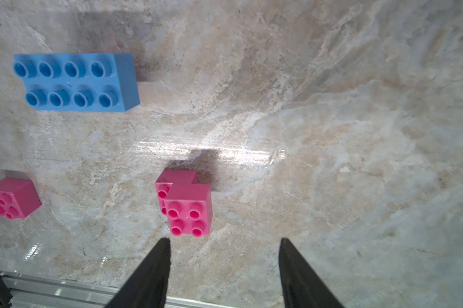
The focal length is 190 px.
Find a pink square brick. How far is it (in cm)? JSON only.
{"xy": [11, 195], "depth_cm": 18.6}
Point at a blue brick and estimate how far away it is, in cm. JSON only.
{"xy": [89, 82], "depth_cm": 11.4}
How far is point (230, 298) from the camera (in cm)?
24.0
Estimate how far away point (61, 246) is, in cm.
23.8
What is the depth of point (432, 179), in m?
0.154
